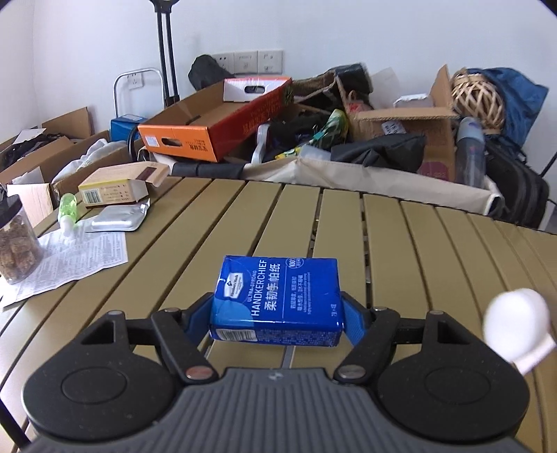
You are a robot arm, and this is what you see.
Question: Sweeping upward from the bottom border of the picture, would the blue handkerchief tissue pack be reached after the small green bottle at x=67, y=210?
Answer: no

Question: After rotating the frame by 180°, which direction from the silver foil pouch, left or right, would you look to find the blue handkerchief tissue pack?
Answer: left

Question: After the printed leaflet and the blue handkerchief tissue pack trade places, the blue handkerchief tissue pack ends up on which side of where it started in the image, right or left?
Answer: left

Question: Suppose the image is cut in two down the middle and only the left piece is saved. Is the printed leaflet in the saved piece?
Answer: yes

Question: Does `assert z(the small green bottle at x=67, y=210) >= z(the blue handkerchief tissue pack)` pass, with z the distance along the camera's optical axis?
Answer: yes

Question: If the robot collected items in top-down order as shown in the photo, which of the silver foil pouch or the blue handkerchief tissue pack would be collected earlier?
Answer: the silver foil pouch

